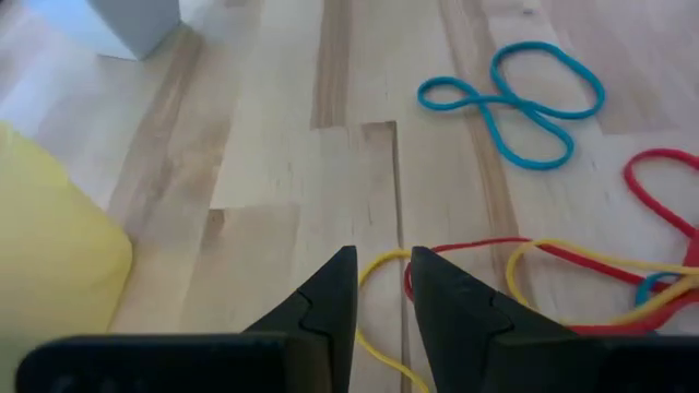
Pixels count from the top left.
- Tell me the sideways offset of the yellow bin at pixel (63,245) relative to the end effector.
- left by 4.2 inches
- How far forward must the end effector still travel before its fingertips come level with the yellow bin at pixel (63,245)?
- 0.3 inches
